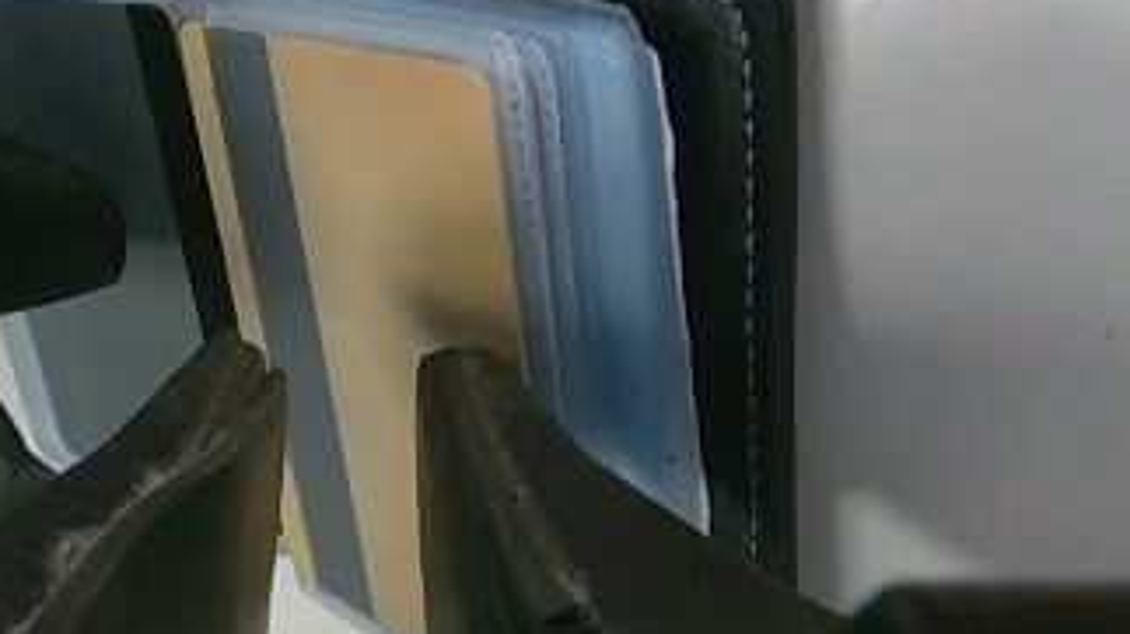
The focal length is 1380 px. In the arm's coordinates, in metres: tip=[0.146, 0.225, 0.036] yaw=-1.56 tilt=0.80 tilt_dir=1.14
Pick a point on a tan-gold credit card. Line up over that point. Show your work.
Tan-gold credit card: pixel (351, 155)
Going straight down, the gripper lands at: (431, 304)
Gap right in the image ~ -0.013 m
Gap up in the image ~ 0.014 m
Image right, in the arm's axes = (cos(yaw), sin(yaw)) = (cos(-1.56), sin(-1.56)) = (0.011, -1.000)
Image up, in the arm's axes = (-sin(yaw), cos(yaw)) = (1.000, 0.011)
Move = gap right * image right + gap up * image up = -0.013 * (0.011, -1.000) + 0.014 * (1.000, 0.011) = (0.014, 0.013) m
New position = tip + move = (0.146, 0.225) + (0.014, 0.013) = (0.160, 0.238) m
Distance to move = sqrt(0.014**2 + 0.013**2) = 0.019 m
Lined up already (within 0.02 m)? 0.019 < 0.02, so yes
